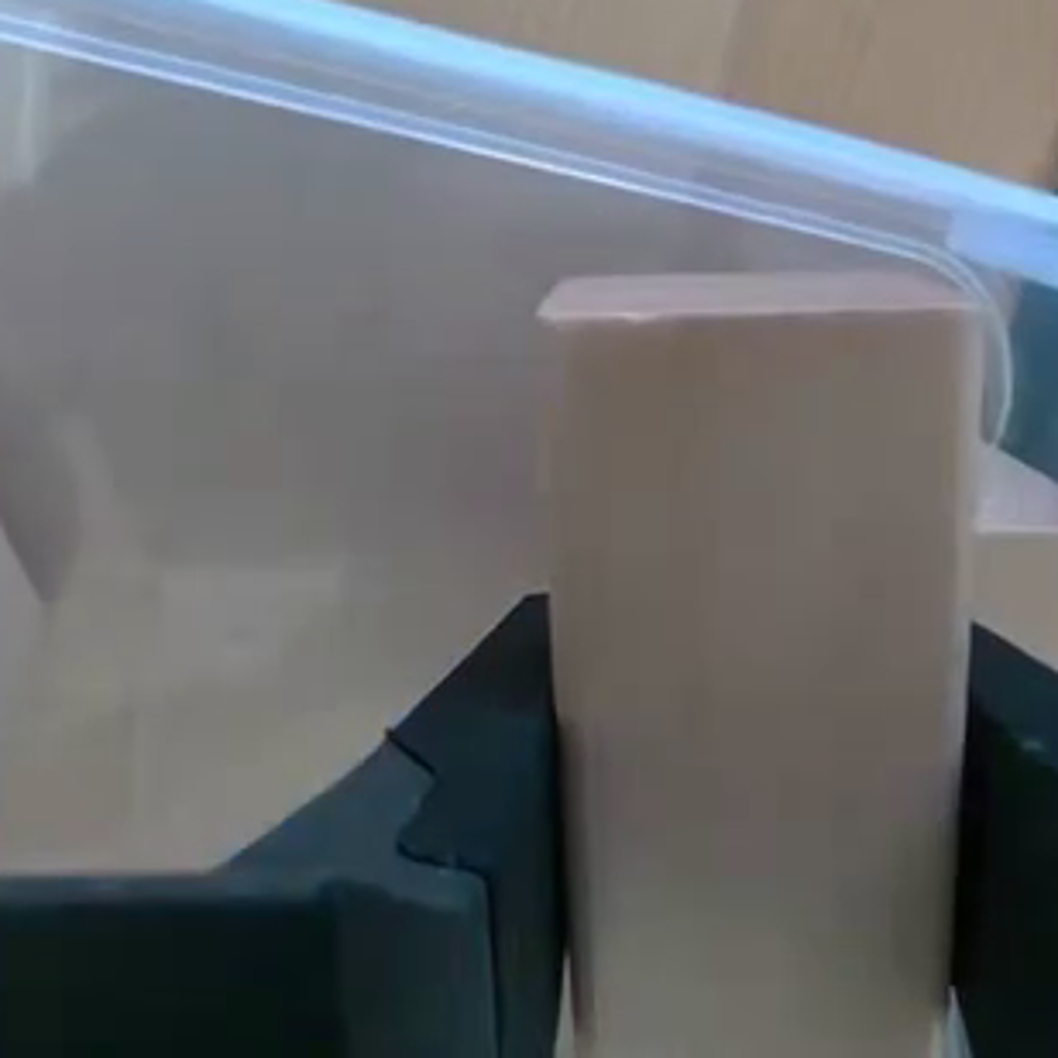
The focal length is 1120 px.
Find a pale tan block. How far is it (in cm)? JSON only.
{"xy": [757, 589], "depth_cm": 6.8}
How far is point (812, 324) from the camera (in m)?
0.063
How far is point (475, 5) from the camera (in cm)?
10.5
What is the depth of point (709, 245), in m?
0.119
